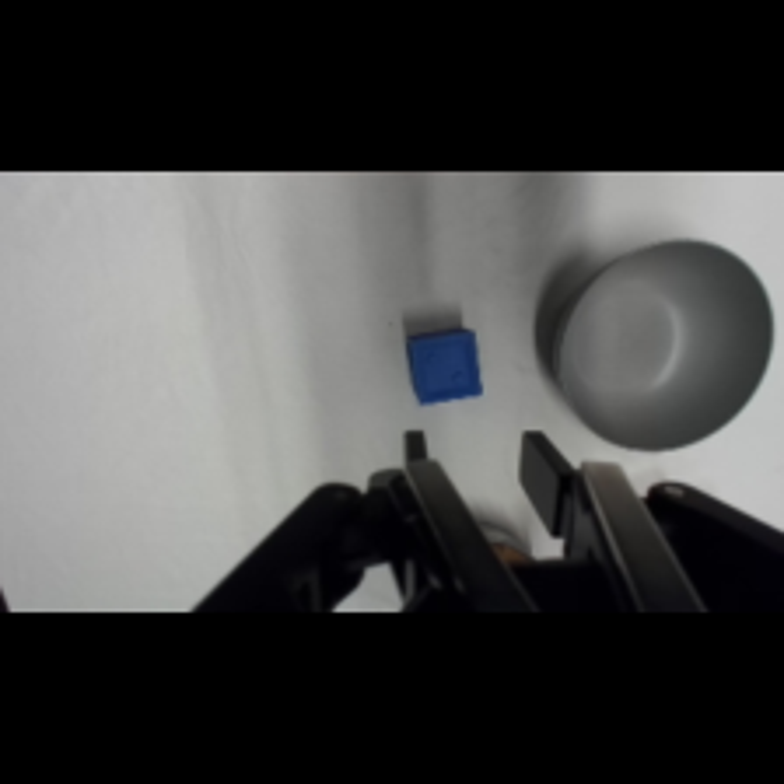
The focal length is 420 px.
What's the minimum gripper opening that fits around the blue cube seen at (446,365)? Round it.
About 5cm

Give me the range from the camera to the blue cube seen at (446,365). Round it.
About 37cm

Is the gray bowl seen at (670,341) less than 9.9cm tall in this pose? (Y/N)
Y

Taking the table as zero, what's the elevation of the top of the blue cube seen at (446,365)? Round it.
About 5cm

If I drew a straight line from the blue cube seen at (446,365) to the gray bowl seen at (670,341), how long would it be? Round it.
About 23cm

